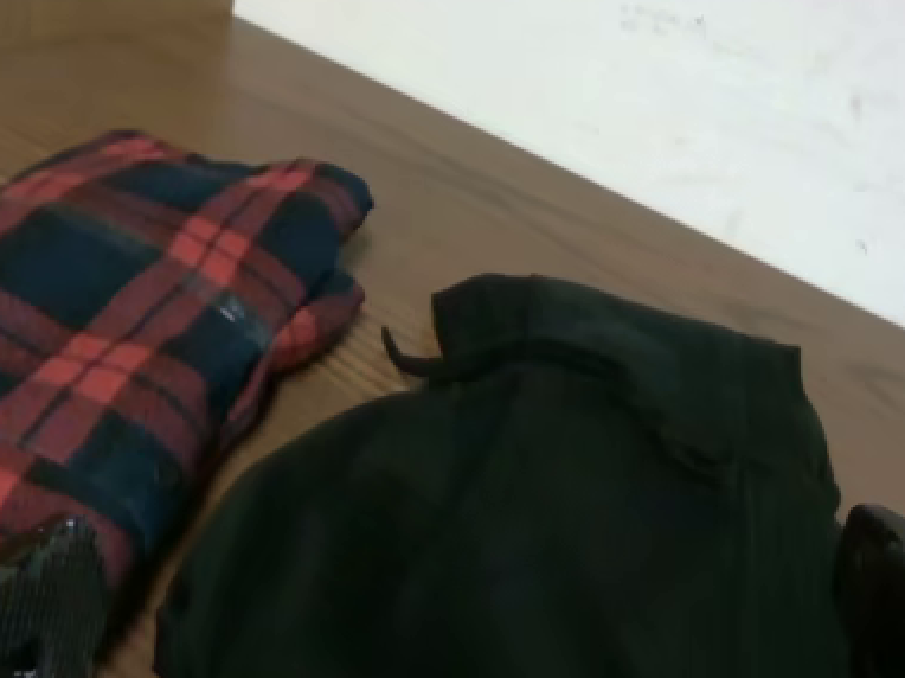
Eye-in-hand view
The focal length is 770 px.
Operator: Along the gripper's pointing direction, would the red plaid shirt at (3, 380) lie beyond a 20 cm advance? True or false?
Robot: false
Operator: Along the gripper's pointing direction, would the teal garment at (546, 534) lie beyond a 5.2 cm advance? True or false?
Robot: true
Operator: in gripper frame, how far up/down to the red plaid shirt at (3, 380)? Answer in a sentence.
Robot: Shift 6.0 cm down.
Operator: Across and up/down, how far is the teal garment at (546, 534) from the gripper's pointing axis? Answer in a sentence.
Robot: Shift 3.1 cm to the right and 11.3 cm down.
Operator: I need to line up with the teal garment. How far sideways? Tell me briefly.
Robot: Just about 3.1 cm to the right.
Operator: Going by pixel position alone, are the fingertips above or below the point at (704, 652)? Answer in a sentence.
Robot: In the 2D image, the fingertips are above the point at (704, 652).
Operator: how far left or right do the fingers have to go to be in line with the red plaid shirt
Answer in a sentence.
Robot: It comes to 13.8 cm to the left.
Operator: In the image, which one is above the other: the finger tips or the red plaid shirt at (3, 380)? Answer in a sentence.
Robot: In the image, the red plaid shirt at (3, 380) is above the finger tips.
